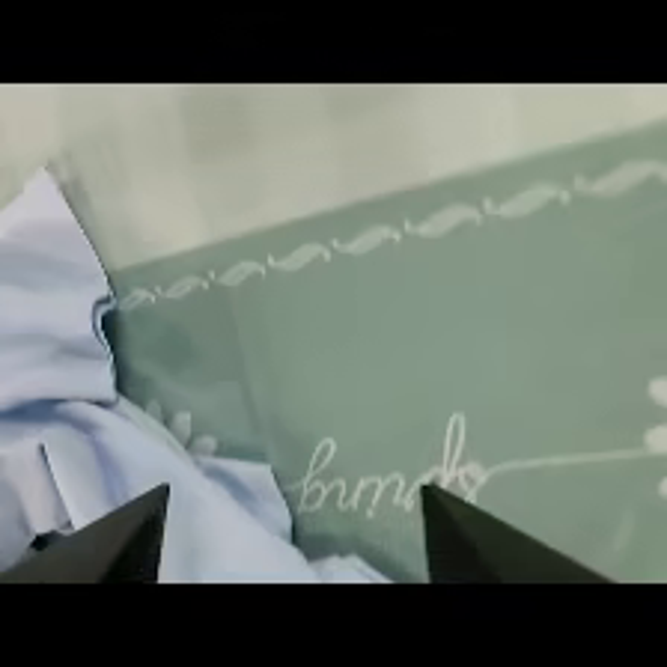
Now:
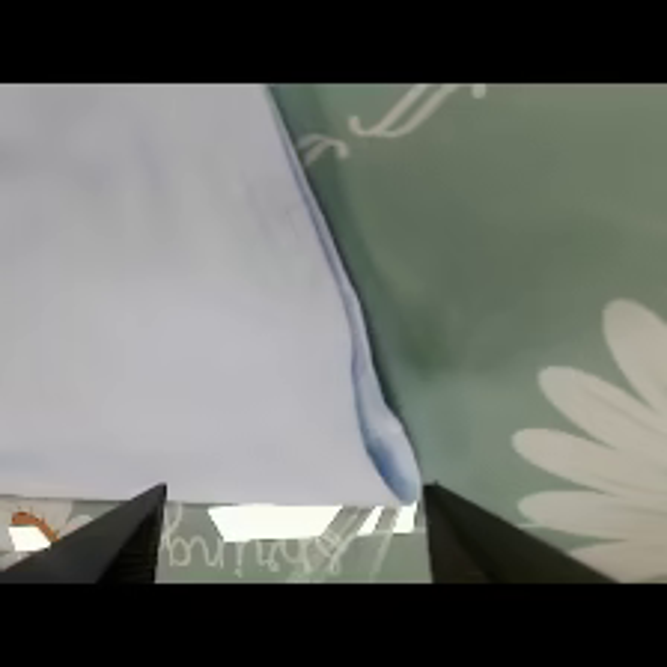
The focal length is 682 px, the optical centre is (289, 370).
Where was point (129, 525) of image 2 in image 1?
on the gripper
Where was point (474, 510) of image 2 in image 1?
on the gripper
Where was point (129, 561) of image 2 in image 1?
on the gripper
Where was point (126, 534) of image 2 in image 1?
on the gripper
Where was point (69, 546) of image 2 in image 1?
on the gripper
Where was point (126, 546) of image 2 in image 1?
on the gripper
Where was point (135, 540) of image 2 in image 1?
on the gripper
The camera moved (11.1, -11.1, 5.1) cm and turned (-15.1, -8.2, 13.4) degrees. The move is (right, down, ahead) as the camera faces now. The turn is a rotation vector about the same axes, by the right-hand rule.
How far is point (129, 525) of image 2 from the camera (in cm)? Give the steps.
Same point in image 1: it moves with the camera, so can't triangulate
Depth by eye ≈ 16.2 cm
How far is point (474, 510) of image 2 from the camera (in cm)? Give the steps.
Same point in image 1: it moves with the camera, so can't triangulate
Depth by eye ≈ 17.3 cm
